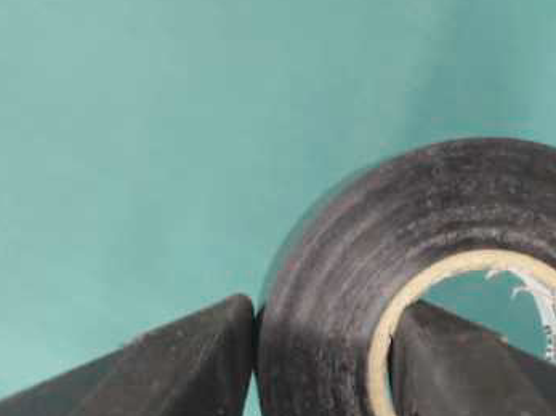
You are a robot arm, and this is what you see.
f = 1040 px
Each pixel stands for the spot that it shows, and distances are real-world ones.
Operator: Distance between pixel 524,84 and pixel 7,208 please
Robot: 11.0 centimeters
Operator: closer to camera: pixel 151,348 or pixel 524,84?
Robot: Pixel 151,348
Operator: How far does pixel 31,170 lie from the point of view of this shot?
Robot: 20.8 centimeters
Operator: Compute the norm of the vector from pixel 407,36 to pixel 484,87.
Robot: 2.0 centimeters
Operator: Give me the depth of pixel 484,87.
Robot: 22.2 centimeters
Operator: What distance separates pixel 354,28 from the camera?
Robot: 21.8 centimeters
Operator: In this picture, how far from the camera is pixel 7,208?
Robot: 20.7 centimeters
